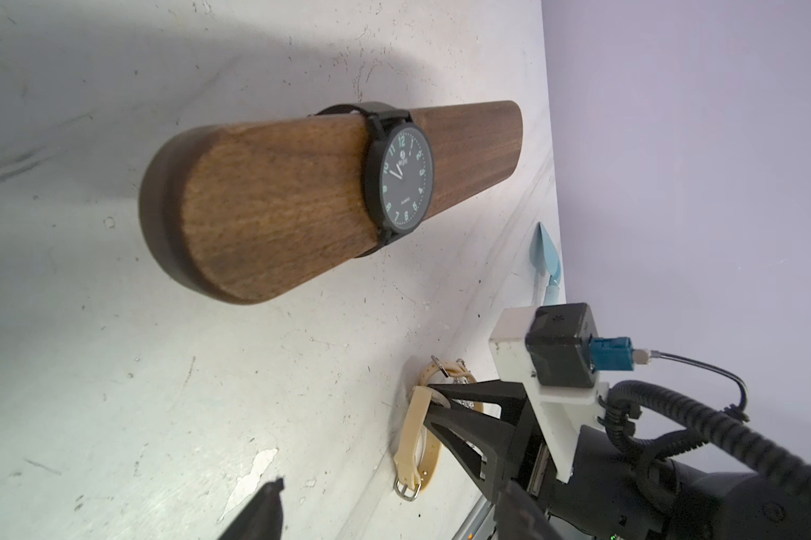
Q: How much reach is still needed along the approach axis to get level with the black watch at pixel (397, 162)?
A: 85 millimetres or so.
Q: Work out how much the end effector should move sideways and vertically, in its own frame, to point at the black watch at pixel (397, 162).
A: You'd move 1 millimetre right and 70 millimetres up.
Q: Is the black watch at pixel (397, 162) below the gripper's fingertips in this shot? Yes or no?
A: No.
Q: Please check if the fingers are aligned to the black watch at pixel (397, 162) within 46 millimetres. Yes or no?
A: no
